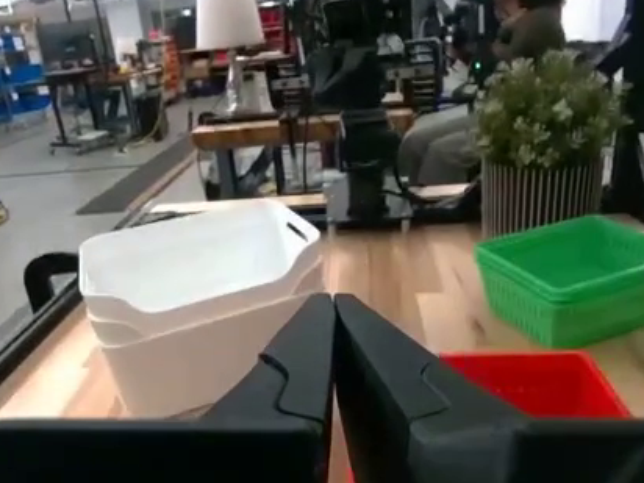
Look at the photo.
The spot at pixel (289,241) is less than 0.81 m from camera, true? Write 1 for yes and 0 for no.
1

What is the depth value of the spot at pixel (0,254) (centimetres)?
311.5 cm

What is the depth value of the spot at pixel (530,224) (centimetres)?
60.9 cm

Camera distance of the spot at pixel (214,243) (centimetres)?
49.3 cm

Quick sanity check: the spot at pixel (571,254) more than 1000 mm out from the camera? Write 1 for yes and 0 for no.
0

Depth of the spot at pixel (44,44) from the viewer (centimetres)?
472.8 cm

